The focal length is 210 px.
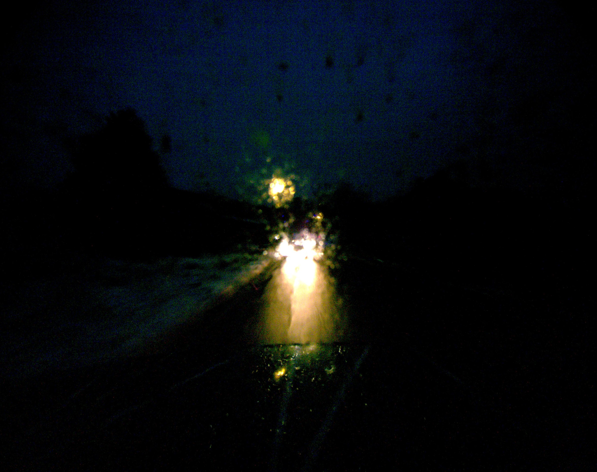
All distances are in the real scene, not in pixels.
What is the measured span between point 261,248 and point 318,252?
7.38 m

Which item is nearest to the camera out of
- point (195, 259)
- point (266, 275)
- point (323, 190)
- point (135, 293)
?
point (135, 293)

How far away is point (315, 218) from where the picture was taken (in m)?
33.1

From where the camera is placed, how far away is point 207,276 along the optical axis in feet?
30.9

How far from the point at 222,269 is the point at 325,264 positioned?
20.3 feet

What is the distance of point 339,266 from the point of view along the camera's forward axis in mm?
12624

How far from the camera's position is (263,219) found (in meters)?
47.7

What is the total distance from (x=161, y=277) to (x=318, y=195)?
28.4 m

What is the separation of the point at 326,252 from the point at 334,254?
5.74 ft

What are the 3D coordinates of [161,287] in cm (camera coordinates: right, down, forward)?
(-506, 182, 767)

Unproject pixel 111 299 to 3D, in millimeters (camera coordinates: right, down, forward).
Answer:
(-5534, 1776, 6155)

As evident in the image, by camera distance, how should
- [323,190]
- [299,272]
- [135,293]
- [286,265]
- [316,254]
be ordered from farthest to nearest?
[323,190] → [316,254] → [286,265] → [299,272] → [135,293]

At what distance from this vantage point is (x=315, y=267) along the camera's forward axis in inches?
461

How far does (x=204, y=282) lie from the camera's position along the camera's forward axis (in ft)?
26.3

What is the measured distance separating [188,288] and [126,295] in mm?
1735

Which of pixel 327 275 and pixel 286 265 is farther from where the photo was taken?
pixel 286 265

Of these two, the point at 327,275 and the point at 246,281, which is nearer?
the point at 246,281

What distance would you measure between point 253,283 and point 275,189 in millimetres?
14653

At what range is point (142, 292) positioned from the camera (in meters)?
6.73

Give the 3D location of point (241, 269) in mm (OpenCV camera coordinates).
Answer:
(-3002, 1591, 10713)

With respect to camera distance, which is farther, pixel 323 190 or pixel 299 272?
pixel 323 190

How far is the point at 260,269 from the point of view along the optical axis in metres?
10.4

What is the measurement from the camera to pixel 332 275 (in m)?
9.29
